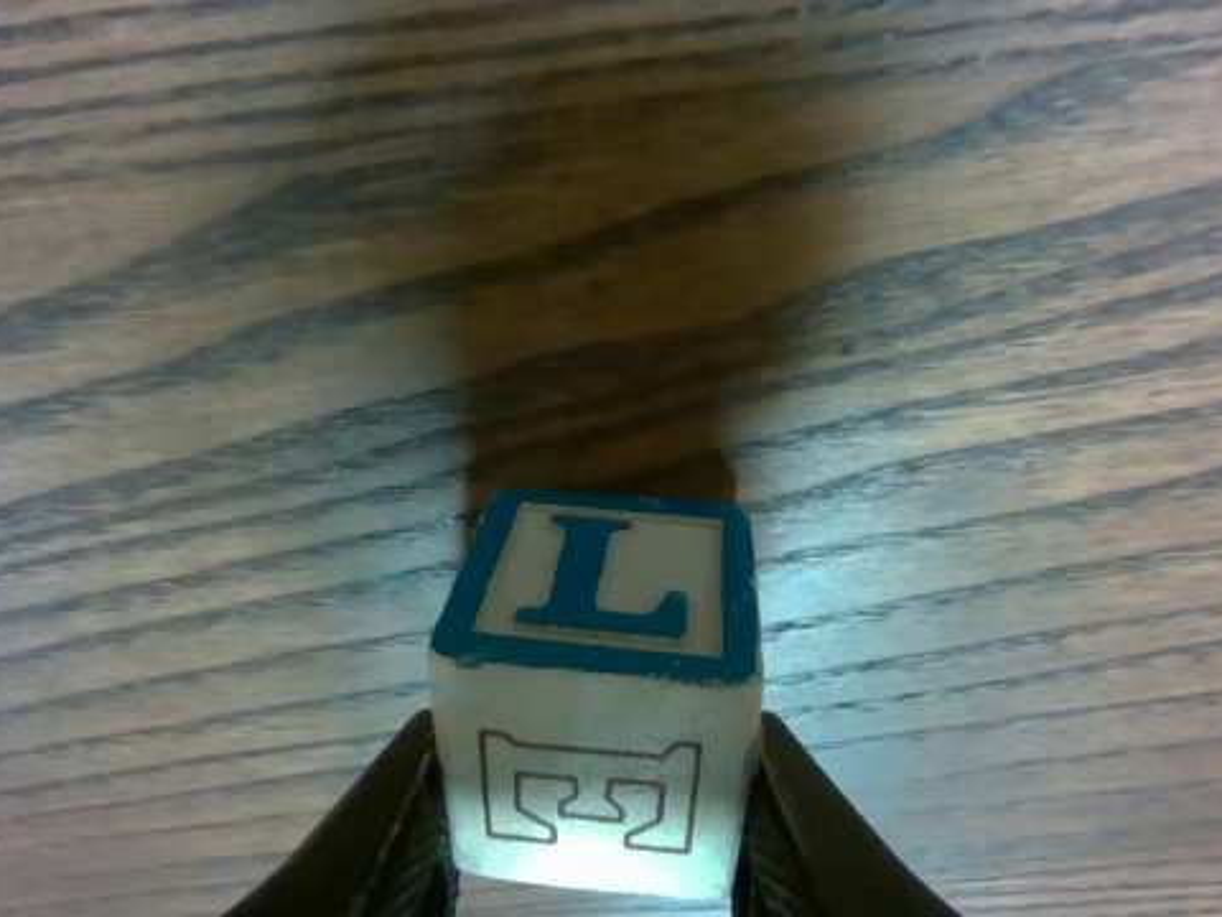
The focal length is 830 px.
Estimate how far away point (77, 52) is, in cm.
7.7
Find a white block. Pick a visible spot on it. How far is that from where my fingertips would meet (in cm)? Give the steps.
Where the fingertips would meet: at (589, 758), depth ~ 9.5 cm
White block: at (594, 661), depth ~ 7.5 cm
Ahead = object depth - fingertip depth = 7.5 - 9.5 = -2.0 cm
Right of the fingertips ~ 0.1 cm
Down from the fingertips ~ -1.6 cm
Total distance = sqrt(ahead**2 + right**2 + down**2) = sqrt((-2.0)**2 + 0.1**2 + (-1.6)**2) = 2.6 cm
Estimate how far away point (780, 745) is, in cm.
8.2
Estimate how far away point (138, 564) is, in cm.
10.6
